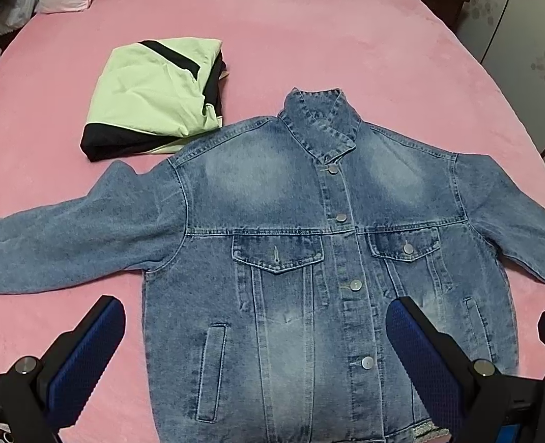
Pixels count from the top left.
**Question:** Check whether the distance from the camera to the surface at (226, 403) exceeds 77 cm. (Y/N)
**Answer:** N

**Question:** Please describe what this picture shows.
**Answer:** A blue denim jacket is spread out on a pink surface beside a folded pale green and black item, with dark gripper fingers visible at the lower edges.

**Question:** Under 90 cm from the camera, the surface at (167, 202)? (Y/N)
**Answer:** Y

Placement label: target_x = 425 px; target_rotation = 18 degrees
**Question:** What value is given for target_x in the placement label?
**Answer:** The value given for target_x is 425 px.

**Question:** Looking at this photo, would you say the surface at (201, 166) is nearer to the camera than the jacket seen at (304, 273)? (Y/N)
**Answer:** N

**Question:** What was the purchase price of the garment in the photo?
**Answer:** The price of the garment cannot be determined from the photo.

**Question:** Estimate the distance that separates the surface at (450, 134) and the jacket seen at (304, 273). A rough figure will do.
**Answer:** 46 cm

